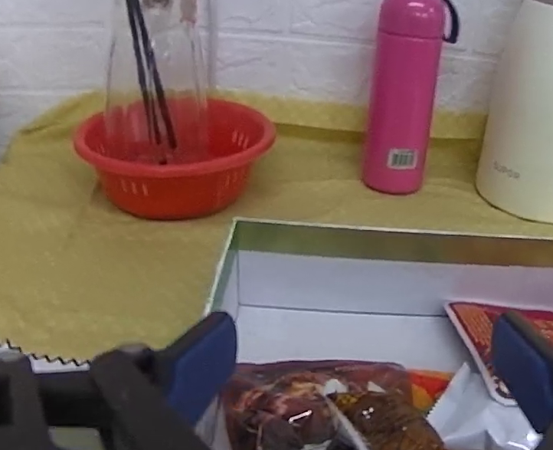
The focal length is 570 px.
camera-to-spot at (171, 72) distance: 18.5 inches
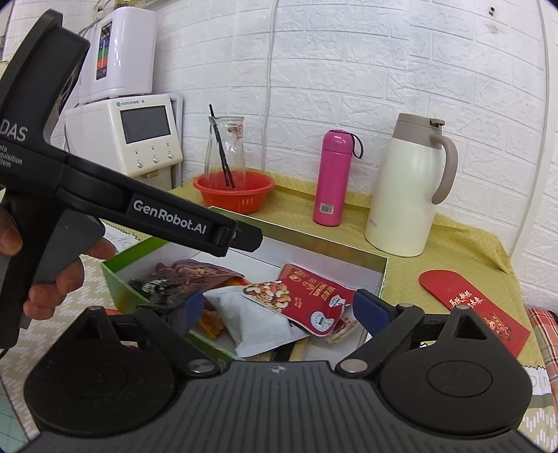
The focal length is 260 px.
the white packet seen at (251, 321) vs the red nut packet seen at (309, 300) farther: the red nut packet
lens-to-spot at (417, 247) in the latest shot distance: 17.5 inches
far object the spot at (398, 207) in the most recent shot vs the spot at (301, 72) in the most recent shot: the spot at (301, 72) in the most recent shot
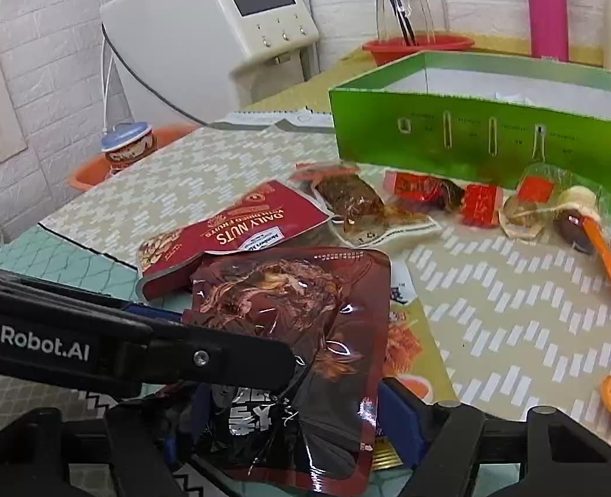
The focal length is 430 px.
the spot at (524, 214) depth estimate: 9.9 inches
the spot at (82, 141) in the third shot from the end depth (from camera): 19.1 inches
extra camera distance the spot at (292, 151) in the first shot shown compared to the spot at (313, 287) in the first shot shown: 9.0 inches
